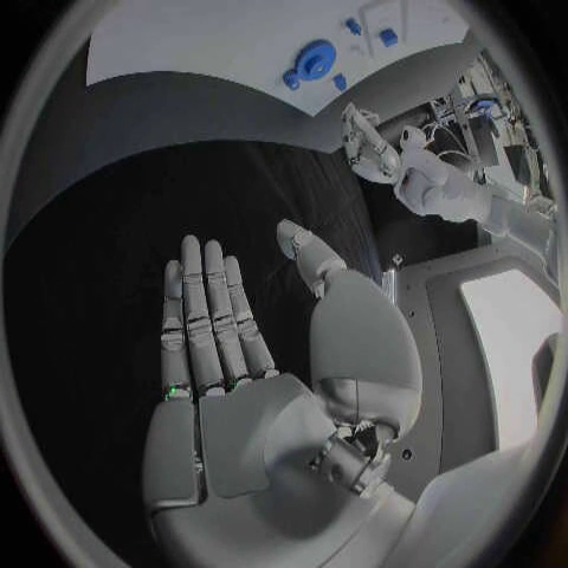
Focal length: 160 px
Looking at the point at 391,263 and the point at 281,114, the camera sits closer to the point at 281,114.
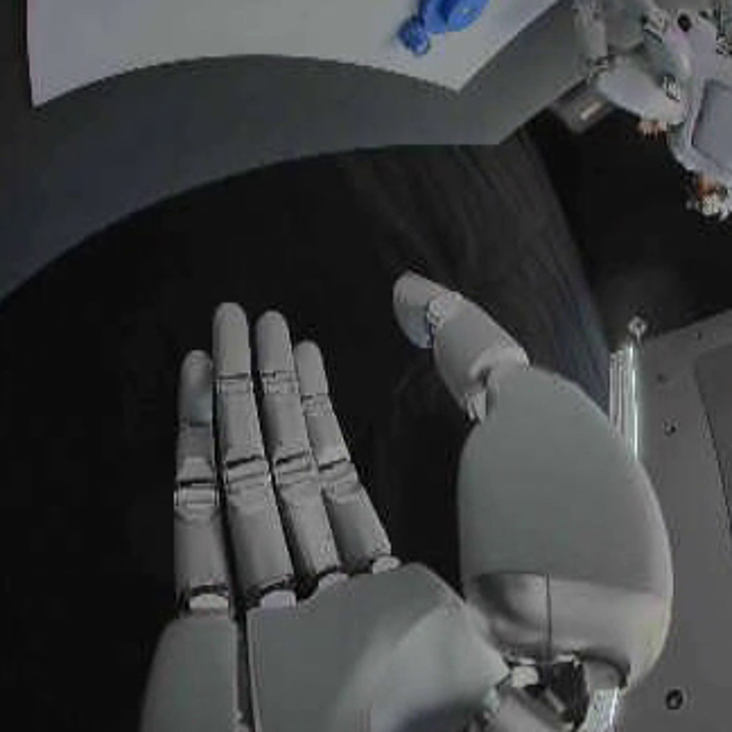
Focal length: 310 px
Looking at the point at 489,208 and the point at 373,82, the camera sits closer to the point at 373,82.
